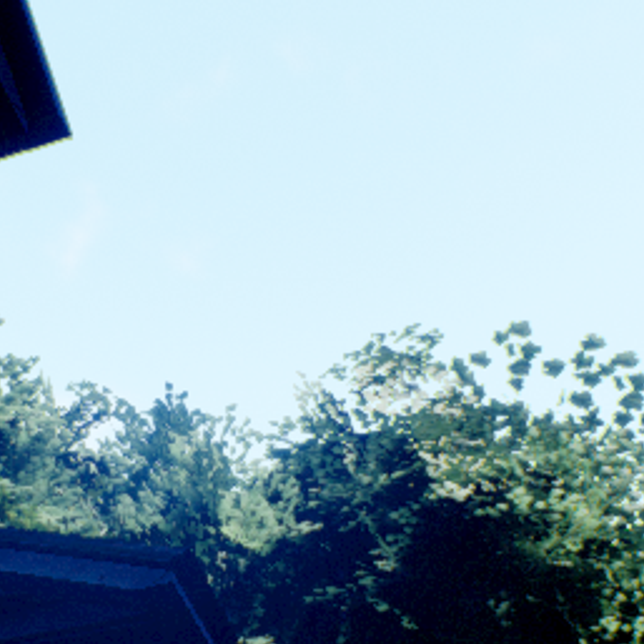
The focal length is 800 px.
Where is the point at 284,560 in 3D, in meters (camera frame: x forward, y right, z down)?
(21.06, -1.06, 6.46)

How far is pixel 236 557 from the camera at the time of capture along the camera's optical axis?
20.3 metres

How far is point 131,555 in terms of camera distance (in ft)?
12.0

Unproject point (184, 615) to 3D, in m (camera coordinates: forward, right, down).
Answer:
(3.82, -0.69, 1.48)

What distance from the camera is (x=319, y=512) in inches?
859

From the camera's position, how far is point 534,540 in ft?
65.3

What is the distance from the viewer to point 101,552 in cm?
368

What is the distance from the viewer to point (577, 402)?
80.2ft

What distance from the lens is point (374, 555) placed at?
21.2 m

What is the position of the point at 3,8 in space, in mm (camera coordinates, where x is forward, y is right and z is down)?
(2062, -828, -797)

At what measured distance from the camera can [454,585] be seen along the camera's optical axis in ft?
68.9

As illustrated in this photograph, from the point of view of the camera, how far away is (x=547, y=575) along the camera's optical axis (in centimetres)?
1762
